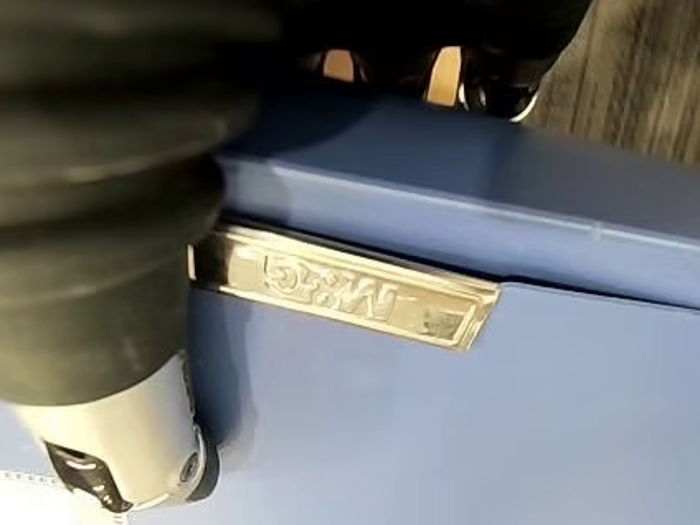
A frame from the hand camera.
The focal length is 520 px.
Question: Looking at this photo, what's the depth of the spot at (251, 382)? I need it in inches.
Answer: About 3.6 inches

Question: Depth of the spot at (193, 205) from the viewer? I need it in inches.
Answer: About 2.6 inches

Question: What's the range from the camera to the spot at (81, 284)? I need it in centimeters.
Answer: About 5.7 centimeters

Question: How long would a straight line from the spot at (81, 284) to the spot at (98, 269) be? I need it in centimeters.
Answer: About 0.3 centimeters

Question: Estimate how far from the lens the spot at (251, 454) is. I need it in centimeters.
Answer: About 10.3 centimeters

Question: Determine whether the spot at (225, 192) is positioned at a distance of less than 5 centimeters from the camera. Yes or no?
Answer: No

